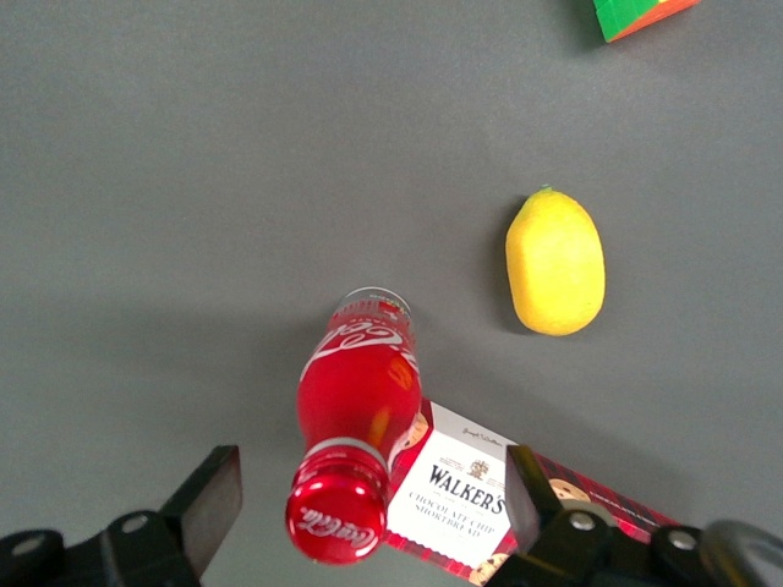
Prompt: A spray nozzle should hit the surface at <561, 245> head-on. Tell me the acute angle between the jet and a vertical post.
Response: 13°

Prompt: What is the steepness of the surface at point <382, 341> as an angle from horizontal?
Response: 85°

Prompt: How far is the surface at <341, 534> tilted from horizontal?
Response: 2°

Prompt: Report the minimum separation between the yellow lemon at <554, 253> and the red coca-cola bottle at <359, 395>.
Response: 5.9 cm

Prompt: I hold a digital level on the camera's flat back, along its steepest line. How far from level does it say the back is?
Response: 12°

